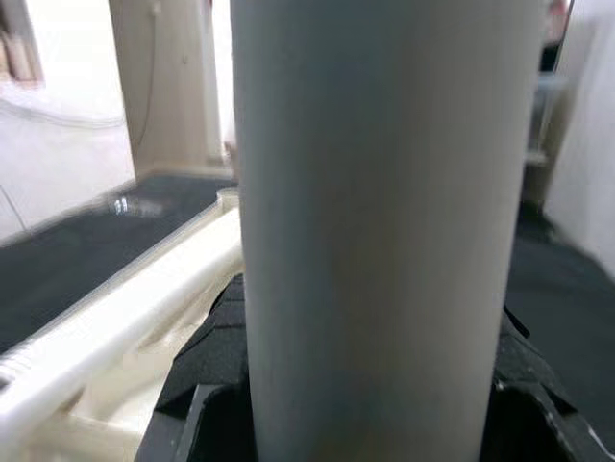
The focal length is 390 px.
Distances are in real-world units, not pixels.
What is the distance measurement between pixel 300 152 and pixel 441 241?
22 mm

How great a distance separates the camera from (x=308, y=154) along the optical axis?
0.05 metres

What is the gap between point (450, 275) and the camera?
53 mm

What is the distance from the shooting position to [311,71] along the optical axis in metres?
0.05

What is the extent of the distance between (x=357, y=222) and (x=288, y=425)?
0.03 metres

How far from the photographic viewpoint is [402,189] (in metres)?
0.05

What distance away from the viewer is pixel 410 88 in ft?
0.14

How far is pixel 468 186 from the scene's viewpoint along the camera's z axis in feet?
0.16

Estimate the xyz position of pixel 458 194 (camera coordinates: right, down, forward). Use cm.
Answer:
(2.0, -0.4, 4.9)

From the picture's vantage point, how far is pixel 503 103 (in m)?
0.05

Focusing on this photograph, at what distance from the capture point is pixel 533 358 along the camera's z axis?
68mm

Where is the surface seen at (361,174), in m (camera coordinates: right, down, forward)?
(0.007, -0.007, 0.048)

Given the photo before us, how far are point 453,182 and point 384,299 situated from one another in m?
0.02

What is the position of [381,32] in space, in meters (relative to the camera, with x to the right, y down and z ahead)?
(0.008, -0.022, 0.042)

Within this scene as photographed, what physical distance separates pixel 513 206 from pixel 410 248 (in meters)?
0.02

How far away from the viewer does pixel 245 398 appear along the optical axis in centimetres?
6.0
